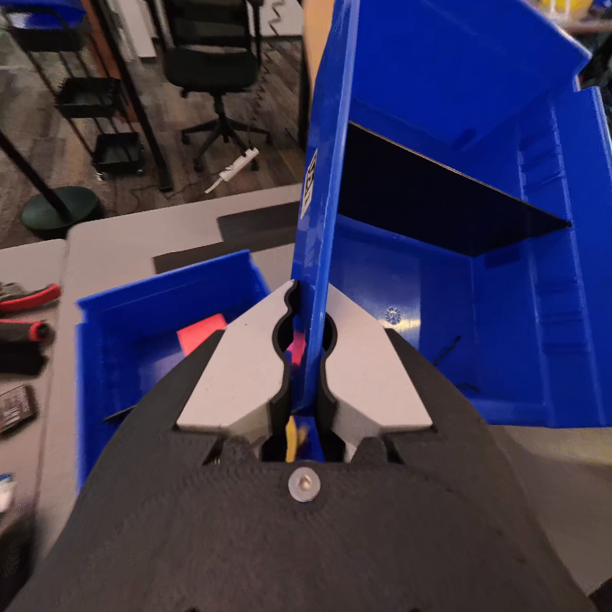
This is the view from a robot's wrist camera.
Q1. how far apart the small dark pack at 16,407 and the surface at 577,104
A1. 668 millimeters

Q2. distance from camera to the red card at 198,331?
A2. 370 millimeters

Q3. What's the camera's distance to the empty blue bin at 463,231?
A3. 215 millimeters

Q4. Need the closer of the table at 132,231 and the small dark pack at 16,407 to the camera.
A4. the small dark pack

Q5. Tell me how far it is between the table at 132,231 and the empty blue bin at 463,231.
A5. 558 millimeters

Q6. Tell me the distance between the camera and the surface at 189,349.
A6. 356 millimeters

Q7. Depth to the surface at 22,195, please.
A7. 1550 millimeters

